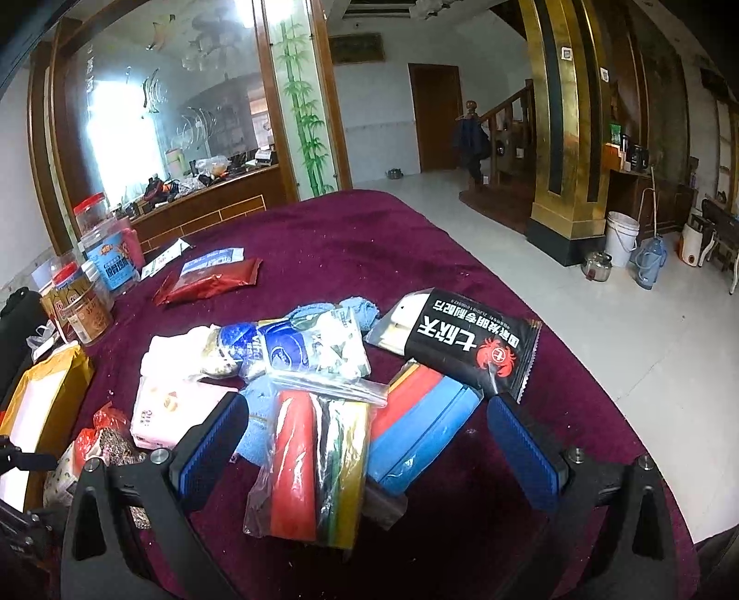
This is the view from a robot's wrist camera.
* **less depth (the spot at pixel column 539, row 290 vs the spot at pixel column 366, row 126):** The spot at pixel column 539, row 290
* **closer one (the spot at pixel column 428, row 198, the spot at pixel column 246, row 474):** The spot at pixel column 246, row 474
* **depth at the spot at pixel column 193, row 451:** 0.06 m
